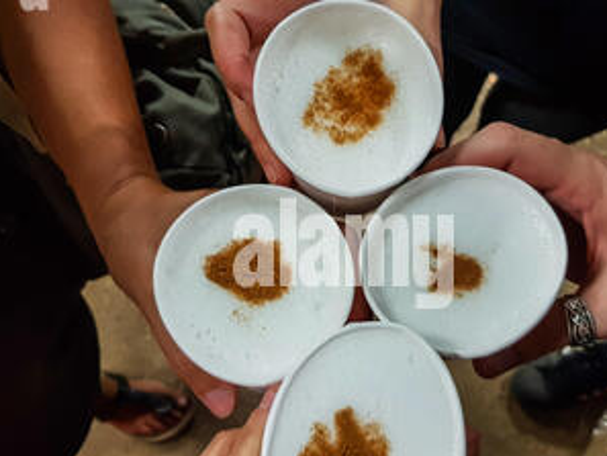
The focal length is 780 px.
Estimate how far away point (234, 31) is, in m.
0.33
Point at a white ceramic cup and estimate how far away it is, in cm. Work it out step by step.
Position in the image: (477, 234)
Edge pixels: (360, 262), (565, 256)
Apparent span = √((565 - 360)² + (262 - 256)²) = 205 px
Actual span ≈ 8.0 cm
Distance from the camera = focal length × actual span / apparent span = 780 × 8.0 / 205 = 30.4 cm
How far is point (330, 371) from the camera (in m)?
0.28
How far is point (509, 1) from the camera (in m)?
0.37
